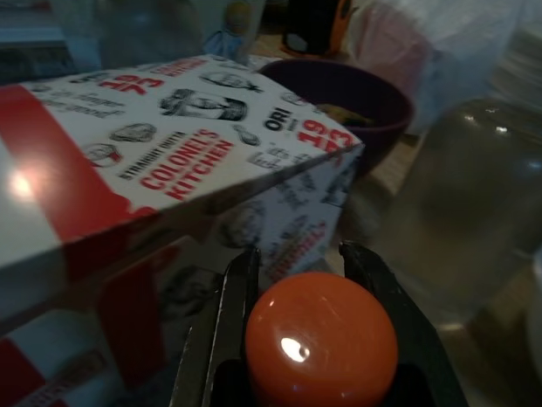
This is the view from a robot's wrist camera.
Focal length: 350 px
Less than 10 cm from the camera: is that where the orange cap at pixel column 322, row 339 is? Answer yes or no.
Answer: yes
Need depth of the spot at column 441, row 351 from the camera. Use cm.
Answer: Maybe 6.5 cm.
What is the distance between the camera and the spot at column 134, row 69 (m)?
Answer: I'd say 0.174 m.
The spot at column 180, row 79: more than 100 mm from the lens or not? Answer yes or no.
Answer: yes
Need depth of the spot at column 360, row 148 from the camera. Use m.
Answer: Around 0.161 m.
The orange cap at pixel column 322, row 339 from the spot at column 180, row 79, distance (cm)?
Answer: It comes to 14.9 cm.
